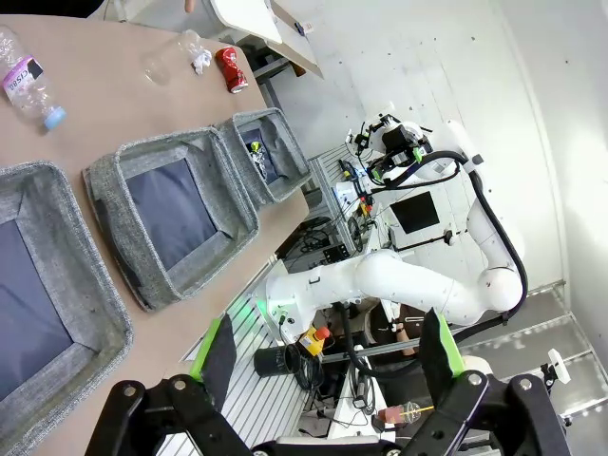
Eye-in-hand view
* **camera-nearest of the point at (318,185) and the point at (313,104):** the point at (318,185)
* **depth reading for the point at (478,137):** 304 cm
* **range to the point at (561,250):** 305 cm
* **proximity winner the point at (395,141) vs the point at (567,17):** the point at (395,141)
